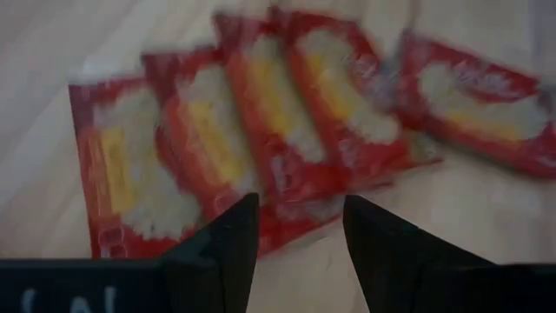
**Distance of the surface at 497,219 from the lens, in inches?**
8.3

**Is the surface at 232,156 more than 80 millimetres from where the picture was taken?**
Yes.

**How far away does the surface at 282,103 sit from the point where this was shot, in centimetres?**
20.3

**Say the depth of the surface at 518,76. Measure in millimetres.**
262

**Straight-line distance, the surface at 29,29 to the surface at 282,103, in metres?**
0.220

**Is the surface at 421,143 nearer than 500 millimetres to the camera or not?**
Yes.

